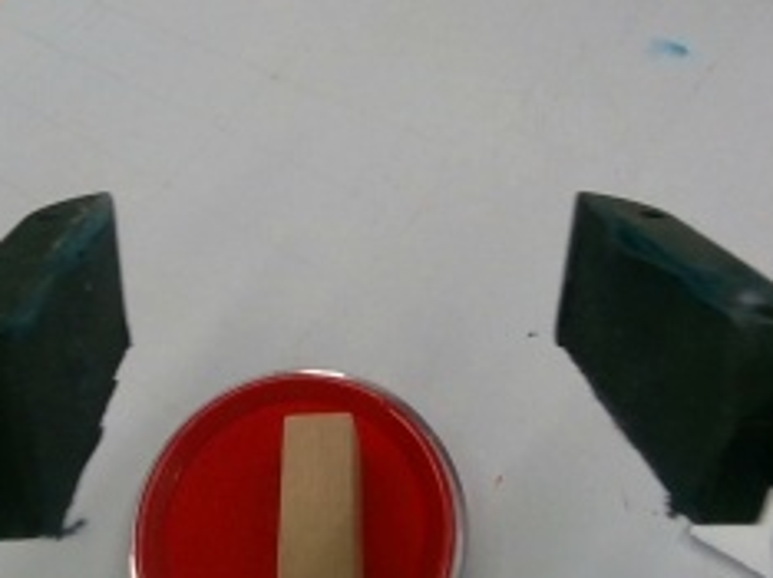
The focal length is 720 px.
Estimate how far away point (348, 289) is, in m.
0.215
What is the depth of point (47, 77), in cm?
29.1
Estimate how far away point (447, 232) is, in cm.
21.9
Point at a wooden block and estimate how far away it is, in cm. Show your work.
Position in the image: (318, 497)
Edges: (282, 506), (358, 506)
Span in the image = 358 - 282 = 76 px
True span: about 1.5 cm
Depth = focal length * true span / span in the image = 720 * 1.5 / 76 = 14.2 cm
